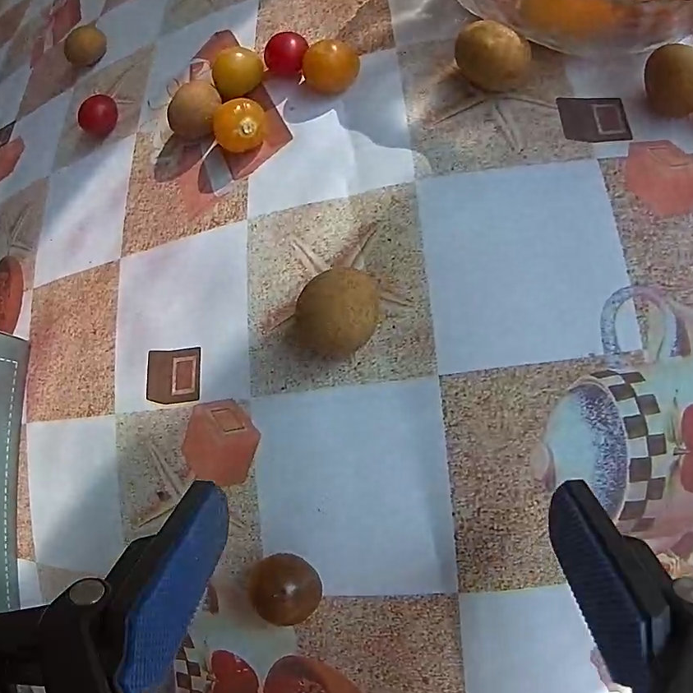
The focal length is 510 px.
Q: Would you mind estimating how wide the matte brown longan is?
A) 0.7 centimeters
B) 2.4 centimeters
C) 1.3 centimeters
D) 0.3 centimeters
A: B
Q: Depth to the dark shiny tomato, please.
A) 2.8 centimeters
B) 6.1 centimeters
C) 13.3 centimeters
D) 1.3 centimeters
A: C
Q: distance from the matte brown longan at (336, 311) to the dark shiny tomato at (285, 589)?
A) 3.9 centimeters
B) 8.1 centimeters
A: B
